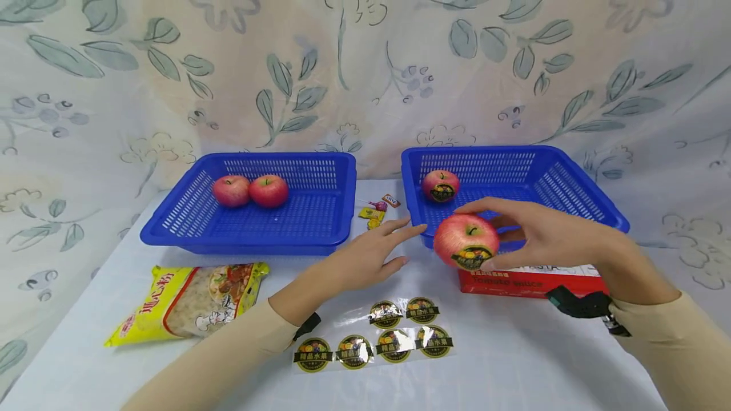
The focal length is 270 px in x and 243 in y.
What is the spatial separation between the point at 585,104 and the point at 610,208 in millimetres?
249

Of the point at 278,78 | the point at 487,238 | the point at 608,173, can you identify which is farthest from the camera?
the point at 608,173

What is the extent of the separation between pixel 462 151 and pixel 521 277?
323 mm

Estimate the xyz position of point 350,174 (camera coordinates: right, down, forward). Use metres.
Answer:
(-0.027, -0.069, 0.538)

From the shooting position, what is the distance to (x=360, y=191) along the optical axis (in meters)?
0.652

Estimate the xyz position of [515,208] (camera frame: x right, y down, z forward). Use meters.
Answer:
(0.181, 0.004, 0.320)

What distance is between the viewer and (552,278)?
0.440 metres

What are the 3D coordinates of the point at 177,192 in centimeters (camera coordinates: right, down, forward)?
(-35.7, -2.9, 51.3)

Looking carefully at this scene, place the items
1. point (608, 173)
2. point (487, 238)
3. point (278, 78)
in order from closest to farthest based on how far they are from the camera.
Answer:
1. point (487, 238)
2. point (278, 78)
3. point (608, 173)

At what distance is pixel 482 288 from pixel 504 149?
0.357 meters

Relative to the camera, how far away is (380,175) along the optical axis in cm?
67.1

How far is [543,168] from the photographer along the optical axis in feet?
1.975

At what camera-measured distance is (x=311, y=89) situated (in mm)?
489

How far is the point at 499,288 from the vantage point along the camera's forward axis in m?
0.439

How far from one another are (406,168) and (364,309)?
30.5 cm

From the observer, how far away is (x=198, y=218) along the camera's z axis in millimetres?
546

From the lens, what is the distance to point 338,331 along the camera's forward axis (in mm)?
414

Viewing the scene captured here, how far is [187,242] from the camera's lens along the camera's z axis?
52.1 cm

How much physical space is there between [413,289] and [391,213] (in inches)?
7.63

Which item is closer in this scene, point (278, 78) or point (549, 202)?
point (278, 78)

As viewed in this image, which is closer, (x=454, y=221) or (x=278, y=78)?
(x=454, y=221)

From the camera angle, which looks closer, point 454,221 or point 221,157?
point 454,221

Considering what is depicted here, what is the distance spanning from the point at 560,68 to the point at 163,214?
758mm
